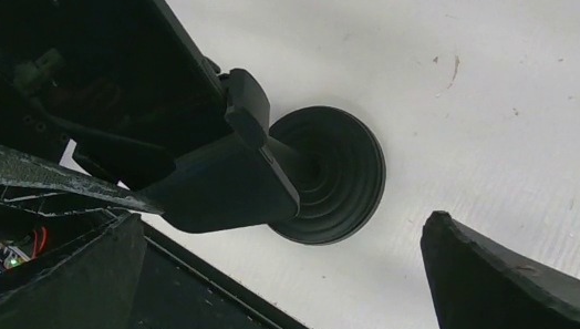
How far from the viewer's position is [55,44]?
0.15 m

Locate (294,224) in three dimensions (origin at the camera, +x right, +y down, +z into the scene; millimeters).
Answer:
(1, 46, 379)

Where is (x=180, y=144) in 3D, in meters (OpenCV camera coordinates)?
(-0.044, -0.008, 0.186)

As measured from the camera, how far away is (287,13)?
0.43 metres

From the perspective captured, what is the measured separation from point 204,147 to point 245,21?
0.946ft

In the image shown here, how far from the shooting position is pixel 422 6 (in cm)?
38.1

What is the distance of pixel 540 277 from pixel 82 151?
0.17m

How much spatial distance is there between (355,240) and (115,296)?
0.877ft

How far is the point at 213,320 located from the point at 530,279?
35.7 cm

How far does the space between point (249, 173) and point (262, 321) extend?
234mm

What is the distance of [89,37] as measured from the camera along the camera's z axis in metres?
0.15

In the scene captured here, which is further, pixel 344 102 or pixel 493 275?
pixel 344 102

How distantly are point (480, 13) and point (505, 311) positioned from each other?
0.32 m

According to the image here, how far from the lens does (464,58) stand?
362mm

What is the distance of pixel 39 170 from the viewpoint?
7.30 inches

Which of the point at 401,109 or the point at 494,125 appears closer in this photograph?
the point at 494,125

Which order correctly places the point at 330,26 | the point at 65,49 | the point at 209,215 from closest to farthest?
the point at 65,49
the point at 209,215
the point at 330,26

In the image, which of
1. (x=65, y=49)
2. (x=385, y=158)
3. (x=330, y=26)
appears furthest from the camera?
(x=330, y=26)

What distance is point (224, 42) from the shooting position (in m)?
0.45

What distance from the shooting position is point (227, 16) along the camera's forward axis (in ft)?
1.49

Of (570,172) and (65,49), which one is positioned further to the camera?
(570,172)

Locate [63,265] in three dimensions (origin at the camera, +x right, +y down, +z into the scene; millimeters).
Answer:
(-47, 21, 96)

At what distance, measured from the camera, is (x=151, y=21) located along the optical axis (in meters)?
0.14
